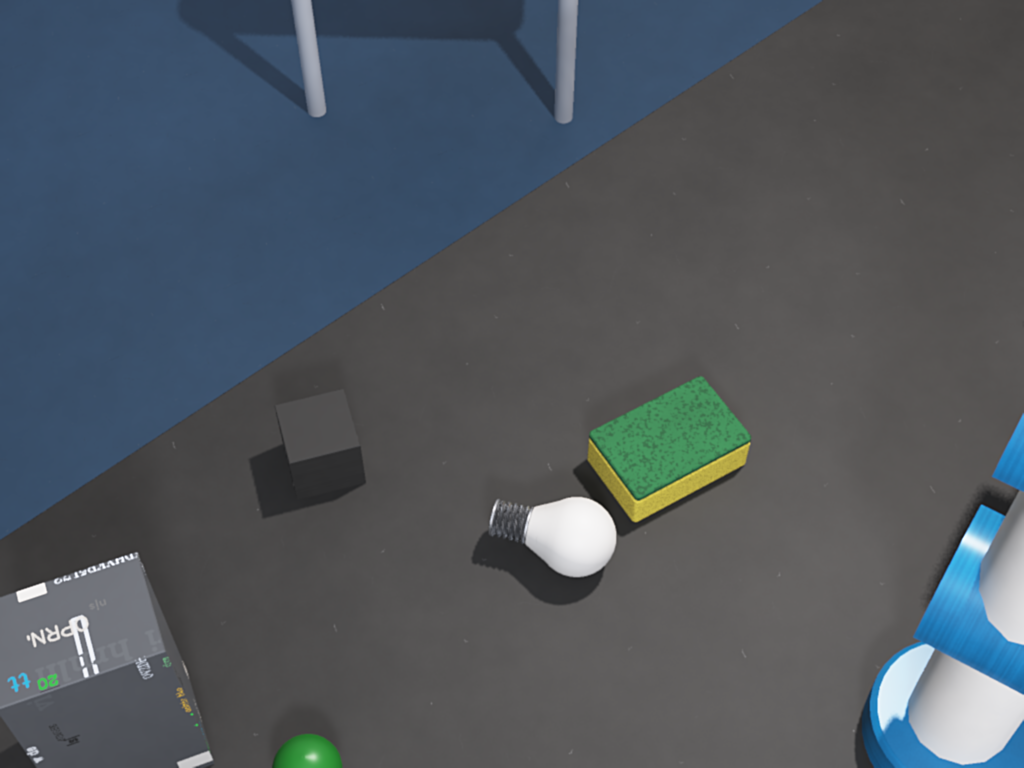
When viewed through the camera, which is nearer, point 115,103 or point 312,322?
point 312,322

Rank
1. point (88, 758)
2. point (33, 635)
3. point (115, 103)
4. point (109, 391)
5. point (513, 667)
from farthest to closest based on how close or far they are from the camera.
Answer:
point (115, 103) → point (109, 391) → point (513, 667) → point (88, 758) → point (33, 635)

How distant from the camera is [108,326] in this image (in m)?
2.103

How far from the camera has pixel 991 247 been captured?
46.74 inches

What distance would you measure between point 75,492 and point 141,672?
273 millimetres

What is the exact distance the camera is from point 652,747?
37.52 inches

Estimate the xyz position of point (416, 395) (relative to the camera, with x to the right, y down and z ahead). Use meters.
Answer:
(-0.070, 0.008, 1.106)

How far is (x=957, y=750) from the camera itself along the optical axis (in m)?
0.898

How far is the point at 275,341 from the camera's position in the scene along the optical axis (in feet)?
6.852

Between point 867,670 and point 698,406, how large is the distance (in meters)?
0.211

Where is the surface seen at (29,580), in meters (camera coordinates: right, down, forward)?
(-0.324, 0.132, 1.020)

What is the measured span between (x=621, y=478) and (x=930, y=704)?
252 millimetres

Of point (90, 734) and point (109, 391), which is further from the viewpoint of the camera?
point (109, 391)

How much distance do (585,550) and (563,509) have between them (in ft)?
0.102

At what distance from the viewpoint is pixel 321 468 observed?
3.385ft

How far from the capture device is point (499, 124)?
91.55 inches

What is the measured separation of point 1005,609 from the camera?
75.7 cm
